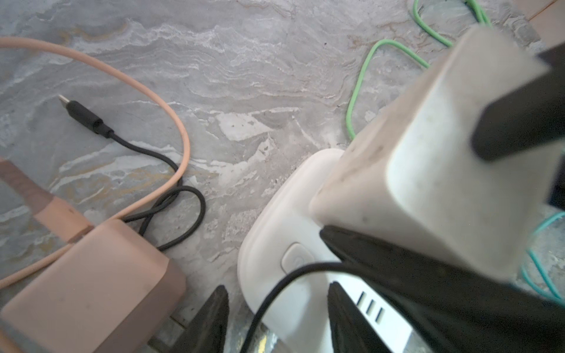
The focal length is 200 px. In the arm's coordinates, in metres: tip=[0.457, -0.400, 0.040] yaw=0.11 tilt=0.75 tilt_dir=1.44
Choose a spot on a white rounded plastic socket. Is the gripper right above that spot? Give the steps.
White rounded plastic socket: pixel (283, 243)
Going straight down, the gripper lands at: (275, 295)
Gap right in the picture ≈ 0.003 m
Gap up in the picture ≈ 0.022 m
Picture right, in the arm's axes = (cos(yaw), sin(yaw)) = (cos(0.11), sin(0.11)) = (0.994, 0.110)
Picture up, in the arm's axes = (-sin(yaw), cos(yaw)) = (-0.110, 0.994)
Move = gap right × picture right + gap up × picture up = 0.003 × (0.994, 0.110) + 0.022 × (-0.110, 0.994) = (0.001, 0.022) m
New position = tip + move = (0.457, -0.400) + (0.001, 0.022) = (0.458, -0.378) m
Length of the move = √(0.001² + 0.022²) = 0.022 m
Lined up (within 0.02 m)? 0.022 ≥ 0.02, so no
